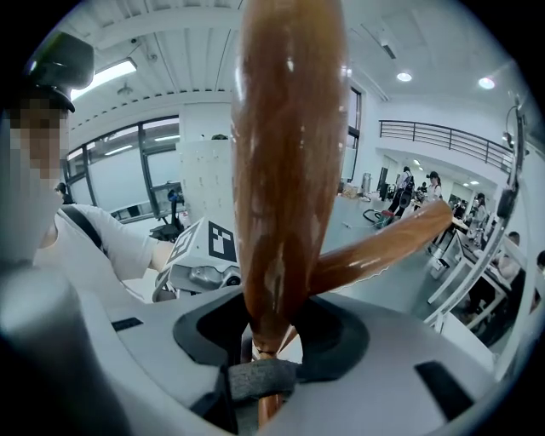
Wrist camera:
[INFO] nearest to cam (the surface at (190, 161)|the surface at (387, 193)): the surface at (190, 161)
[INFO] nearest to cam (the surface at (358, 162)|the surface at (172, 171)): the surface at (172, 171)
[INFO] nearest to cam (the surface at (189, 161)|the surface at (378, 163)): the surface at (189, 161)
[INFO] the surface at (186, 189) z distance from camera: 5.9ft
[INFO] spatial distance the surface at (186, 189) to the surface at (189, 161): 1.5ft
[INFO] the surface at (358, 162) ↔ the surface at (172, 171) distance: 18.7ft
